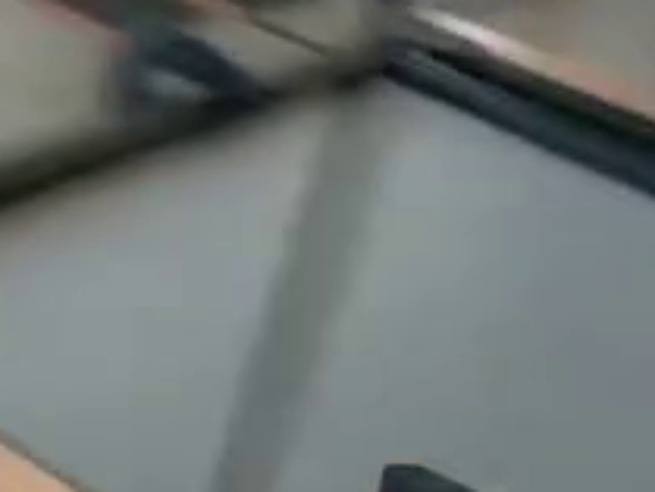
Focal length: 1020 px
**Question:** Give me the depth of pixel 383,64. Measure in centimetres. Answer in JSON.
**Answer:** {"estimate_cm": 65.8}

**Question:** Let me check the distance from pixel 518,189 to pixel 383,64. Measure in centimetres. Answer in JSON.
**Answer:** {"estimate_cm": 13.6}

**Question:** Please tell me the depth of pixel 330,352 as seen from the camera. Measure in centimetres. Answer in JSON.
**Answer:** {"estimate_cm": 39.9}

